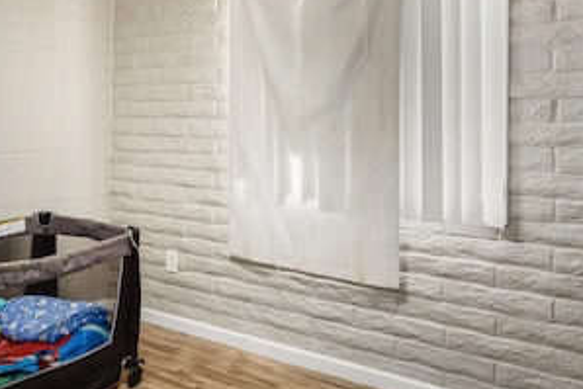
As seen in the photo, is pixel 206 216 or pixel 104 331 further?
pixel 206 216

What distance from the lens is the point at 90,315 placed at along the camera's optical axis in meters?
2.62

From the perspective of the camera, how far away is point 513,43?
251cm

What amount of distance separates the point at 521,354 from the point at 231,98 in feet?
5.73

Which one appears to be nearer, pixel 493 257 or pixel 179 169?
pixel 493 257

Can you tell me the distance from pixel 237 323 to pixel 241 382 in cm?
44

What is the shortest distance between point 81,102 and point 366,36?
177cm

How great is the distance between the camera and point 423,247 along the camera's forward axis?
111 inches

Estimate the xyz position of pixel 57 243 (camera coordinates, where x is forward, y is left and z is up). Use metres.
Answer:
(3.01, 1.28, -0.27)

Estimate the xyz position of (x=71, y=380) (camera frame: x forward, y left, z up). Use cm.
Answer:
(240, 93, -78)

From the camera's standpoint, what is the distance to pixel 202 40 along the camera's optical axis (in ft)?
10.5

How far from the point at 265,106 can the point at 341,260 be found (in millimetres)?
863

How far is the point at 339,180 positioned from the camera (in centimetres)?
289

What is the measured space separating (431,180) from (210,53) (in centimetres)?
137

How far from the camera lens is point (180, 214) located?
3400 millimetres

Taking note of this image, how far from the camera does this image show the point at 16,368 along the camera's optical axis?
224cm

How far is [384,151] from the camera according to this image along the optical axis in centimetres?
278

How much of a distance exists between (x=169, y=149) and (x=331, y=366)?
1.46m

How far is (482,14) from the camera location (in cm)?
254

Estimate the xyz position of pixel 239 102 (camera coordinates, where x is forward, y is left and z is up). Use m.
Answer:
(3.09, 0.29, 0.51)

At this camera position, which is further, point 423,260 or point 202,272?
point 202,272
